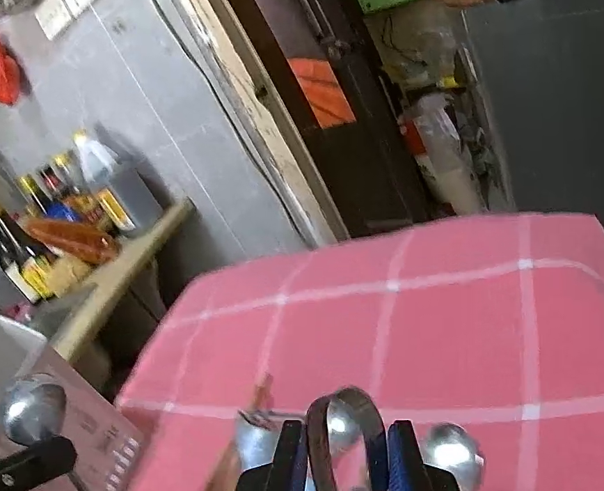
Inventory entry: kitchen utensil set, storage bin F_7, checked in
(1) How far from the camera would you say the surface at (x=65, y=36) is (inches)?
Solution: 27.0
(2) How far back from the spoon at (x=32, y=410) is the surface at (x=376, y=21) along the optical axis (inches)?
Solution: 60.4
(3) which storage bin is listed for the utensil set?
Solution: The utensil set is listed in bin F_7.
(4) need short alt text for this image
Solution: Utensils and pink checked cloth in a kitchen
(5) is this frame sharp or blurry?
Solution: It's fairly soft and a bit blurry overall.
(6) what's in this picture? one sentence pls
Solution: A tilted view of a kitchen with a pink cloth with white lines, metal utensils in the foreground, a shelf of bottles on the left and a dark doorway behind.
